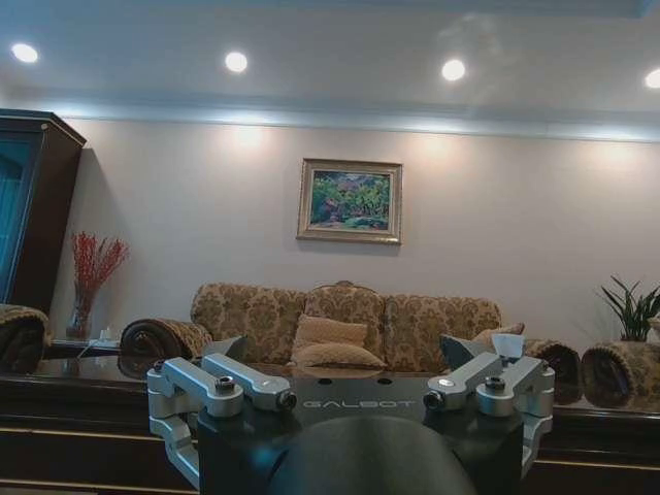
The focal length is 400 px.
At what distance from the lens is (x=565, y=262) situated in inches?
118.54

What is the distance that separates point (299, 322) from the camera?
2.602 metres

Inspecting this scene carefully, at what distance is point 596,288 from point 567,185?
82.3 cm

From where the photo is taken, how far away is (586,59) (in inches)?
105.63

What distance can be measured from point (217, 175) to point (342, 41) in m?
1.358

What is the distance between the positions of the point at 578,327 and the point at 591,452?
2.522 m

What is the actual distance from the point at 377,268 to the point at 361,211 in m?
0.454

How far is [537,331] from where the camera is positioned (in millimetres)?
2895

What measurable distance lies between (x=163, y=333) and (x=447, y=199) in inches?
87.76

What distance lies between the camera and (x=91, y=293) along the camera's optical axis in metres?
2.820

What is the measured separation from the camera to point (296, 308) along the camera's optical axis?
2.665 meters

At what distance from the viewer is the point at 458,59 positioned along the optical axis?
2.752 meters

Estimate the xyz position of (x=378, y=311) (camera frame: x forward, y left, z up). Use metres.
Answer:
(2.666, -0.351, -0.402)

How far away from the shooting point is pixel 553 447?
2.499ft

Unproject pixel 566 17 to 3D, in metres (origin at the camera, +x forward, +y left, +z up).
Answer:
(2.342, -1.412, 1.374)

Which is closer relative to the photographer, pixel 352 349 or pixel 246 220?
pixel 352 349

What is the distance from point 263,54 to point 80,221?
6.152 ft

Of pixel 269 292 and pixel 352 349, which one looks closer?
pixel 352 349

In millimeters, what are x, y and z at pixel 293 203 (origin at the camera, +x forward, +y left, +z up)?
(3127, 249, 366)

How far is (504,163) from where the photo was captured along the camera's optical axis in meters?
3.194

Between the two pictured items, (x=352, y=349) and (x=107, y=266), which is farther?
(x=107, y=266)
